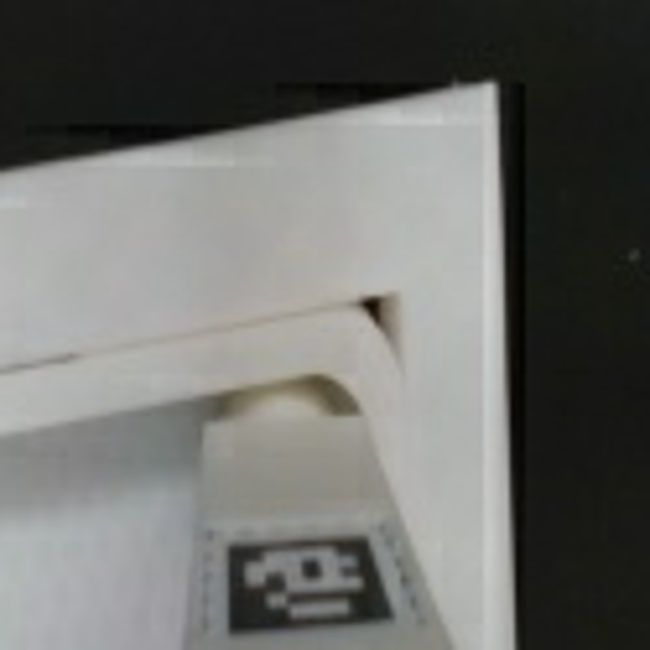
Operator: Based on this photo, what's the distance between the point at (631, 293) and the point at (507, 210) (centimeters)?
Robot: 3.2 cm.
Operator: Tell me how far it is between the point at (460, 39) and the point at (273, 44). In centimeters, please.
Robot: 4.1 cm.
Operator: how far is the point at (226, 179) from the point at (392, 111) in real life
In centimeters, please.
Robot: 3.2 cm.
